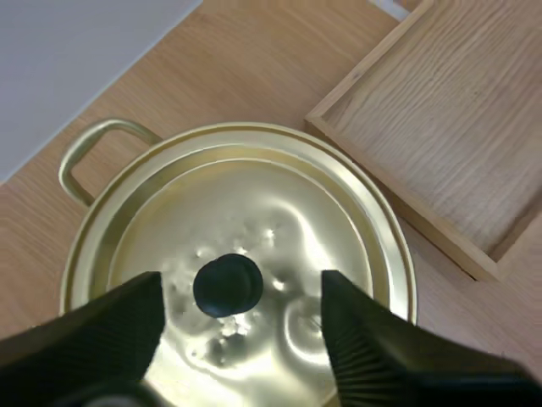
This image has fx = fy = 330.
In this image, which is closer: point (270,50) or point (337,259)? Tell me briefly. -> I'd say point (337,259).
In this image, which is closer: point (395,264) or point (484,194)? Tell me briefly. -> I'd say point (395,264).
In this image, which is closer: point (415,348) or point (345,35)? Tell me briefly. -> I'd say point (415,348).
does point (115,178) sit further than 90 mm away from the lens -> yep
